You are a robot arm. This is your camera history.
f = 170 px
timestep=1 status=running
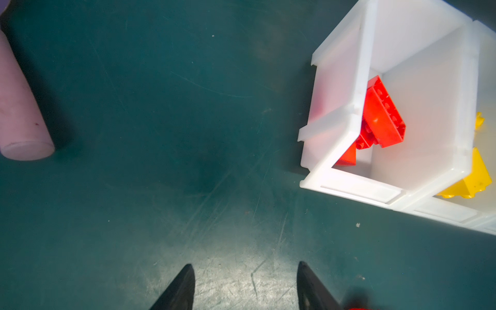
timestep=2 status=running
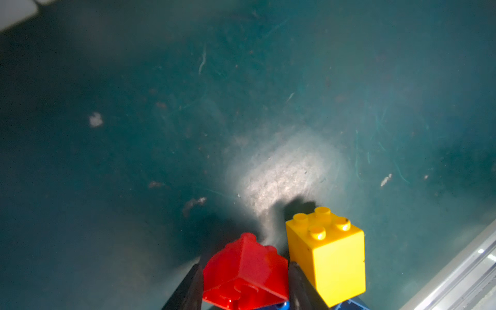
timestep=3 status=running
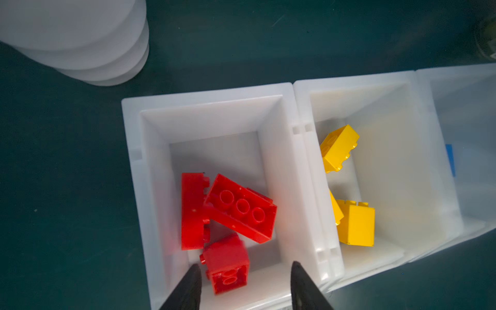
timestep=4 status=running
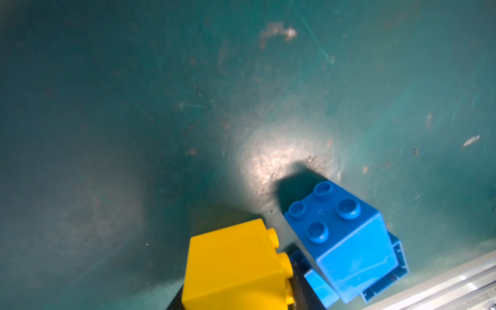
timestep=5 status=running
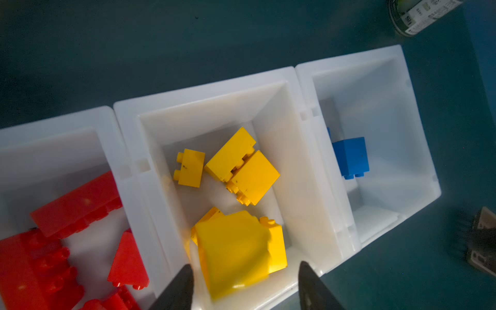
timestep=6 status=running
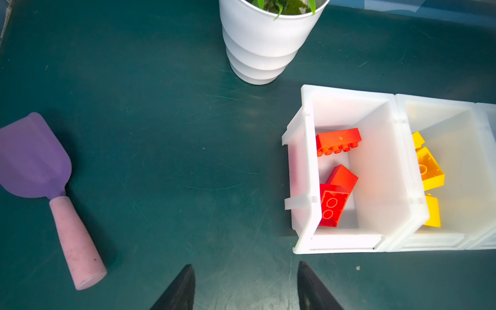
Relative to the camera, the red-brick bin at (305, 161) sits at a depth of 18.6 centimeters.
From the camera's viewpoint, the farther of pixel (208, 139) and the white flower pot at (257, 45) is pixel (208, 139).
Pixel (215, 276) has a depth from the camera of 21.5 centimeters.
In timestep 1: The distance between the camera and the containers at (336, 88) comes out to 15.8 centimeters.
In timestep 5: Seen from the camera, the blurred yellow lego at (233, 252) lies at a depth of 12.4 centimeters.
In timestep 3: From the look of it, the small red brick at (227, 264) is 14.6 centimeters from the camera.
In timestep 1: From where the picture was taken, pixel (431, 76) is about 17.9 centimeters away.
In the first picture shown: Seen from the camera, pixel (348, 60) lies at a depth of 14.6 centimeters.
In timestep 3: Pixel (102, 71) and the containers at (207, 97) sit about 10.7 centimeters from each other.
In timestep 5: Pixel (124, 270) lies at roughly 14.3 centimeters from the camera.
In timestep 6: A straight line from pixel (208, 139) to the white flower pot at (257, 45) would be 12.7 centimeters long.
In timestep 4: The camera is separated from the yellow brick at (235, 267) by 6.9 centimeters.
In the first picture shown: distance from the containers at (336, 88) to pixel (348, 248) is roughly 17.4 centimeters
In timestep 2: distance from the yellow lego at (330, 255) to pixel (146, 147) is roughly 11.0 centimeters
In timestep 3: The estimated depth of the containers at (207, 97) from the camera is 12.3 centimeters.
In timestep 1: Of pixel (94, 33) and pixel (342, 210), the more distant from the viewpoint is pixel (342, 210).
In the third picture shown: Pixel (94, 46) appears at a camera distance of 12.3 centimeters.
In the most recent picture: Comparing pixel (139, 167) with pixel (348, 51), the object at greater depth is pixel (348, 51).
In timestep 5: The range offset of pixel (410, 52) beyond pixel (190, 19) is 9.6 centimeters.
